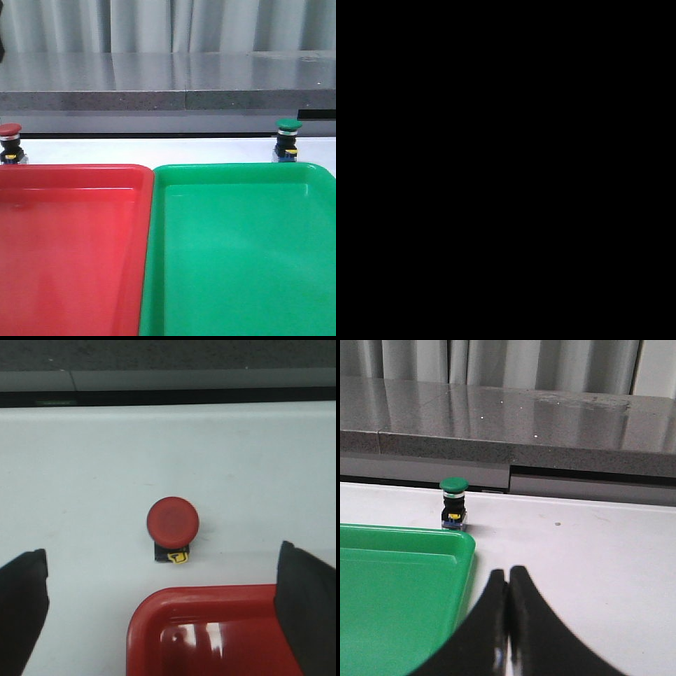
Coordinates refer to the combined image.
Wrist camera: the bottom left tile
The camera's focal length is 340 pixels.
What side-to-side motion aligns the claw with the red button at pixel [174, 522]? Answer: 1 cm right
In gripper coordinates, how is the red tray at pixel [147, 621] offset from the fingertips? Answer: 1 cm left, 10 cm down, 11 cm forward
how much further does the gripper need to advance to be level with the red button at pixel [174, 522] Answer: About 12 cm
